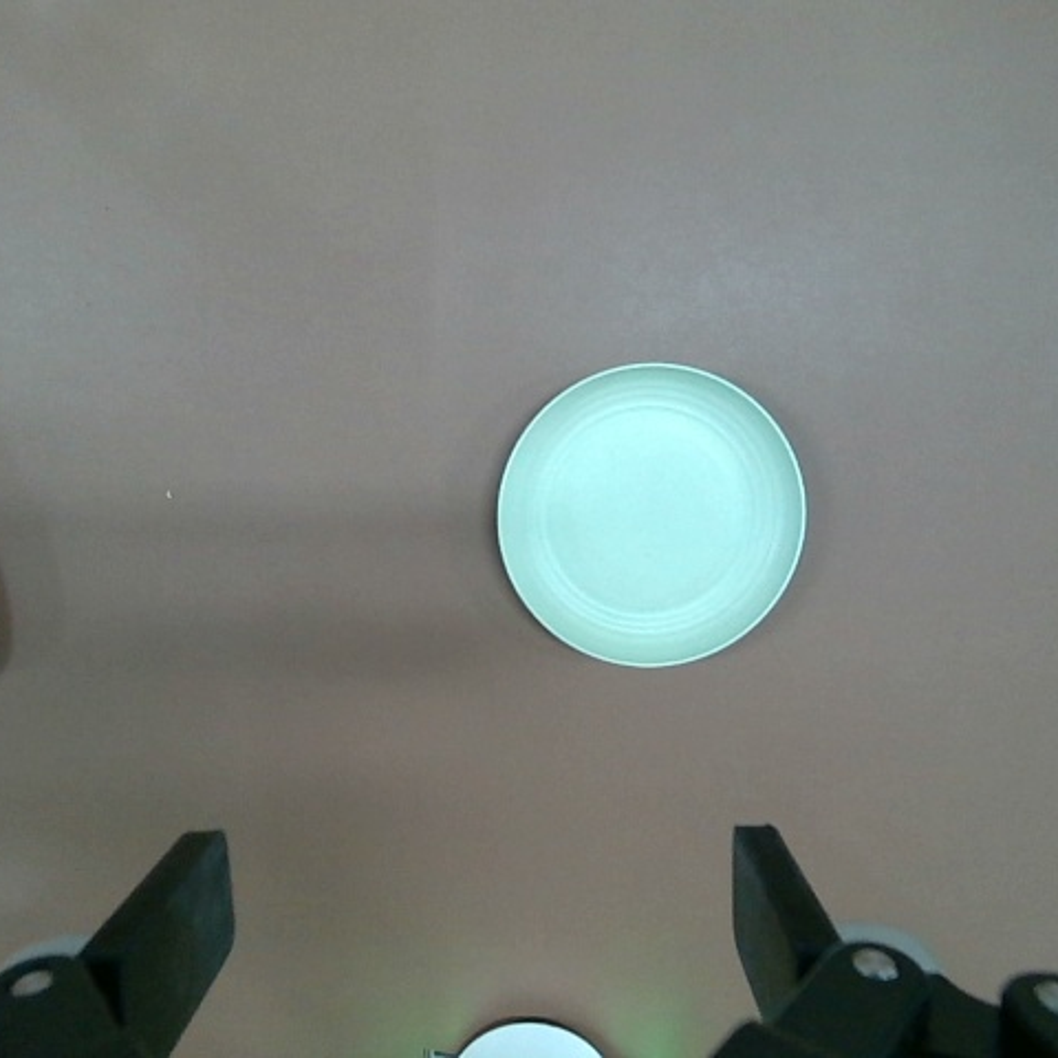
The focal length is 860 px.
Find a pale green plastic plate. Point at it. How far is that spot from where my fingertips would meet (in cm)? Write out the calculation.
Where the fingertips would meet: at (482, 843), depth ≈ 16.4 cm
Pale green plastic plate: at (653, 505), depth ≈ 63.4 cm
Ahead = object depth − fingertip depth = 63.4 − 16.4 = 47.0 cm
Right of the fingertips ≈ 9.6 cm
Down from the fingertips ≈ -8.0 cm
Total distance = √(ahead² + right² + down²) = √(47.0² + 9.6² + (-8.0)²) = 48.6 cm
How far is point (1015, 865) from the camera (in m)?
0.675
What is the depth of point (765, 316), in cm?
61.4
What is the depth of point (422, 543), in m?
0.655
